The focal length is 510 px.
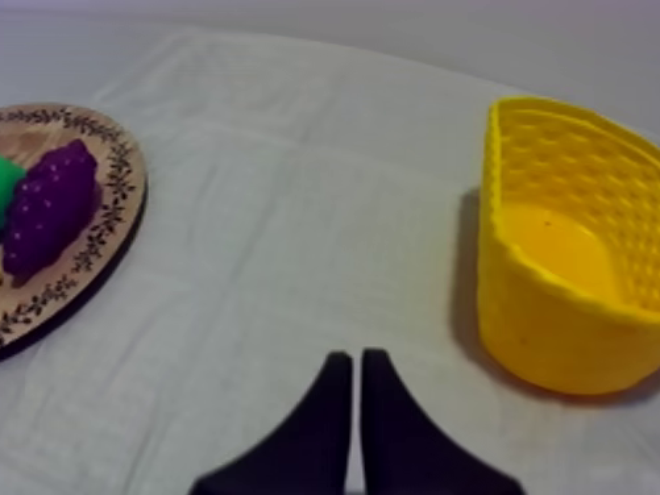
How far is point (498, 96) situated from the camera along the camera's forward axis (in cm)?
58.2

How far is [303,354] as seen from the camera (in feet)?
1.010

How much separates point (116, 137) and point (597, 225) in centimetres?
43.6

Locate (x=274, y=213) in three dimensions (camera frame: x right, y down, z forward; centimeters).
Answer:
(-4.2, -2.6, 39.0)

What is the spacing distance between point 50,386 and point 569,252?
406mm

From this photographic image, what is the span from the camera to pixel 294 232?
380 mm

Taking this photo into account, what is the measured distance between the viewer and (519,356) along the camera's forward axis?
0.956 ft

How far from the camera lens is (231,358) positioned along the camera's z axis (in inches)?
11.78

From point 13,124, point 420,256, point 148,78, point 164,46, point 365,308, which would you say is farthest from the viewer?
point 164,46

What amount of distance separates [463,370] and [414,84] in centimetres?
37.4

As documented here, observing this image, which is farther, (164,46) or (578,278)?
(164,46)

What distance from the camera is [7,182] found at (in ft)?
1.048

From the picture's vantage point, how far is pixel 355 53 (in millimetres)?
610

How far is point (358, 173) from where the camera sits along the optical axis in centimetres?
44.0

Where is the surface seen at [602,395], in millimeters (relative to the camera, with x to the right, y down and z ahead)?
(187, 104, 308)

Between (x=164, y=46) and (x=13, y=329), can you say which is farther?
(x=164, y=46)

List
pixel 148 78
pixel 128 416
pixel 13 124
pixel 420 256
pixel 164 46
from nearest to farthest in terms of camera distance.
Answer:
pixel 128 416 → pixel 420 256 → pixel 13 124 → pixel 148 78 → pixel 164 46

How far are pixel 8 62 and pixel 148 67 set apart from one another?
0.202 metres

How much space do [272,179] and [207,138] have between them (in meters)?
0.082

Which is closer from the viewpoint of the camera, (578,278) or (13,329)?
(13,329)

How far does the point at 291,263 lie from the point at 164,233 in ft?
0.321

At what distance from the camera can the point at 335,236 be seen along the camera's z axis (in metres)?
0.382

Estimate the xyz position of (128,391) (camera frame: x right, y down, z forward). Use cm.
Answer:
(-11.8, 8.3, 27.3)
